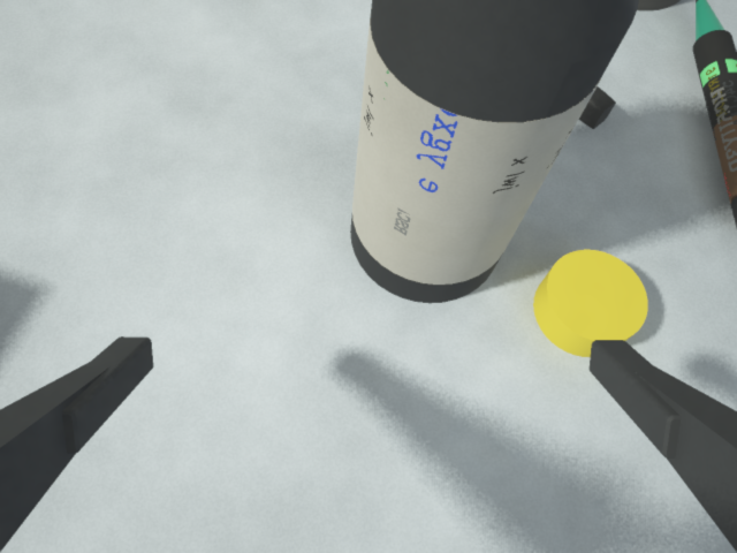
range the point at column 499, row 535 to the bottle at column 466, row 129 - 0.118 meters
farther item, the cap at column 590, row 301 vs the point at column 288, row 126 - the point at column 288, row 126
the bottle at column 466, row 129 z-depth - 0.132 meters
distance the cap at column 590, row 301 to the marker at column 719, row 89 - 0.120 meters
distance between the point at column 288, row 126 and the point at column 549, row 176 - 0.104 meters
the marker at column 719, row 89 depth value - 0.250 meters
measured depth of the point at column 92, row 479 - 0.178 meters
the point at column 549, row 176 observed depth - 0.239 meters
